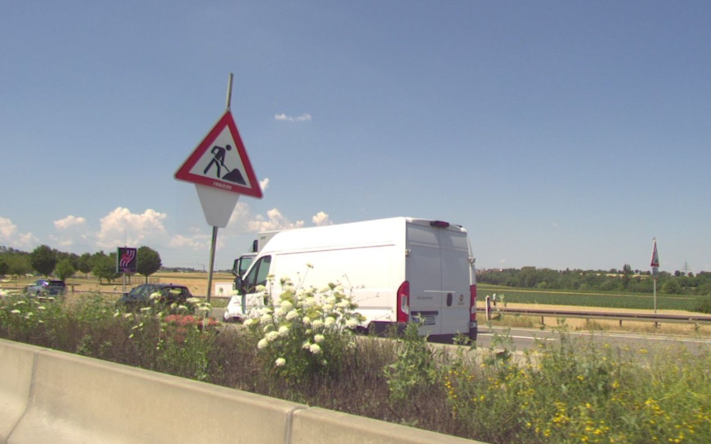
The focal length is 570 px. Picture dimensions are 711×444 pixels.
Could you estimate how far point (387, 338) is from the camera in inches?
335

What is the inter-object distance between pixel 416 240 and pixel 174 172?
3456mm

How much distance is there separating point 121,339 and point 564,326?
6374 millimetres

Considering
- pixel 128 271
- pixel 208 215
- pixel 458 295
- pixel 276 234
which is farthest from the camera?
pixel 128 271

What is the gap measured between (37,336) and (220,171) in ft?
9.86

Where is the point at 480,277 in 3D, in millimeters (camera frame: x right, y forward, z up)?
(1765, 7963, -767)

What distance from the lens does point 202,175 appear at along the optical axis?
7211 mm

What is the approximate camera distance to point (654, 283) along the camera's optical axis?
68.1 ft

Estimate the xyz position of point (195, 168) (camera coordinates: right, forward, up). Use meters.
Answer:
(-1.93, 7.17, 0.61)

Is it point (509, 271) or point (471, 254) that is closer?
point (471, 254)

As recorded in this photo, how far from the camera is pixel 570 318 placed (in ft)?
11.7

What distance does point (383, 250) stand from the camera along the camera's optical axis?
29.2 feet

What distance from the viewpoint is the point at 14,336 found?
324 inches

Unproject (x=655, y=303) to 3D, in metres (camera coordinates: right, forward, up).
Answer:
(11.30, 20.73, -2.96)

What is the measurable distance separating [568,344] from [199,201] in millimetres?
4934

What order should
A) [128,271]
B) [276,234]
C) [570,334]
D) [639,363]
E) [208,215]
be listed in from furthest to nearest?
[128,271]
[276,234]
[639,363]
[208,215]
[570,334]

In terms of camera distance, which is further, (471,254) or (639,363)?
(639,363)

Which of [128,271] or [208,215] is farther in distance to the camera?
[128,271]

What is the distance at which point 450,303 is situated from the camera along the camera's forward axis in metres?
7.81

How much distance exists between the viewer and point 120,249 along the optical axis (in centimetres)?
5828

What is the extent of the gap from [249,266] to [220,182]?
54.3 ft

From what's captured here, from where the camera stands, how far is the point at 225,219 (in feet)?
24.0

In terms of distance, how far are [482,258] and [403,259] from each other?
119 centimetres
